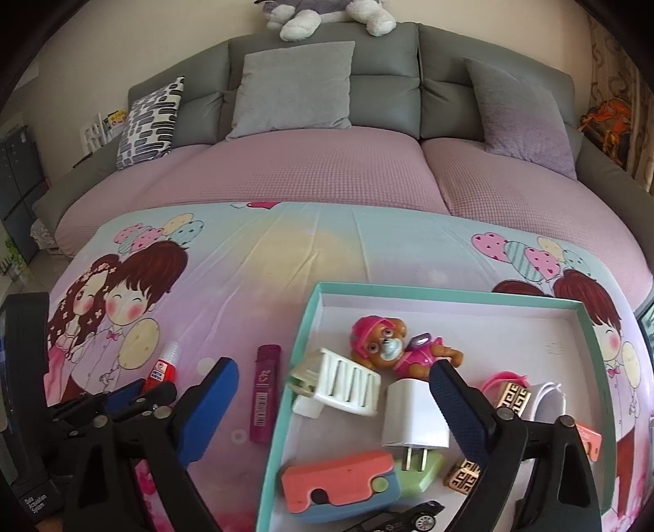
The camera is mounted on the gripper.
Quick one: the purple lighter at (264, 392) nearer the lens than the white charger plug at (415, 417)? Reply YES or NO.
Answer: NO
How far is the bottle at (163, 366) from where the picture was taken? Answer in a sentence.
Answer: The camera is 7.0 in from the bottle at (163, 366).
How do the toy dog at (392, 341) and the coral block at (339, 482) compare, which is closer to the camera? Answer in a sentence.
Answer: The coral block is closer.
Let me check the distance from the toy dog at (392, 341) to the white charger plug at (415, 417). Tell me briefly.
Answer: About 2.1 in.
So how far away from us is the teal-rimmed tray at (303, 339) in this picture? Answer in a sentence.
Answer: It's about 7.3 in away.
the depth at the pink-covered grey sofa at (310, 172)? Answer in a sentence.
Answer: It's roughly 17.4 in from the lens.
